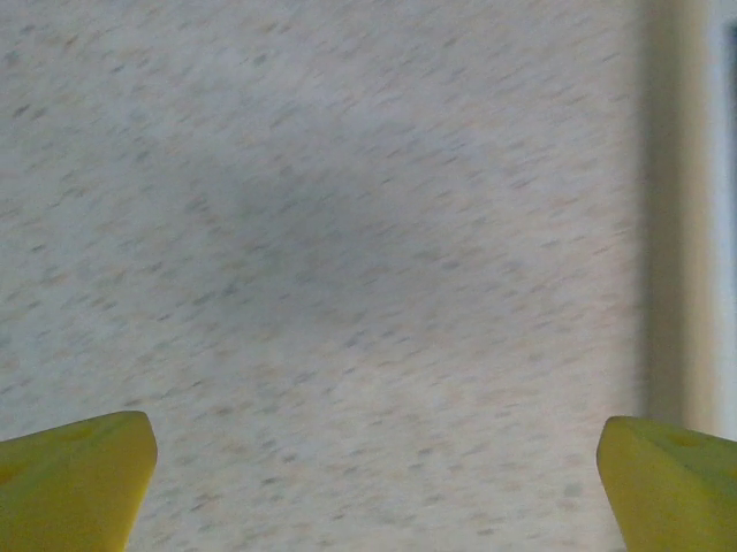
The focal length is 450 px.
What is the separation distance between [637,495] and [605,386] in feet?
0.418

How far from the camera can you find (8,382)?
16.1 cm

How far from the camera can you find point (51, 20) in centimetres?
19.7

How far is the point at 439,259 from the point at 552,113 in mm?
102

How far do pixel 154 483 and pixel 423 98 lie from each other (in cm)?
20.0

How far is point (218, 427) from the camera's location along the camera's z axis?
0.551 ft

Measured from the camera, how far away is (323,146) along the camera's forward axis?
20.2 cm

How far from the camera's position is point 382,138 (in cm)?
20.8

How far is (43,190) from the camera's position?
0.179m

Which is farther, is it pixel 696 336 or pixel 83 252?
pixel 696 336

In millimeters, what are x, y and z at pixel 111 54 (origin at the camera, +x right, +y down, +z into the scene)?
(-114, -98, 197)

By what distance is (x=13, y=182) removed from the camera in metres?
0.178

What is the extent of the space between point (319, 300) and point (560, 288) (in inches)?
4.30

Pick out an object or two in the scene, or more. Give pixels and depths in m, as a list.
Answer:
- pale blurred strip (697,207): 0.226 m

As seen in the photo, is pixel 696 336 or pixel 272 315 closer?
pixel 272 315

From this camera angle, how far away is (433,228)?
201 mm

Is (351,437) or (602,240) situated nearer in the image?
(351,437)

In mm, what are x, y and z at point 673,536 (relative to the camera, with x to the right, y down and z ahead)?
(49, 42, 72)
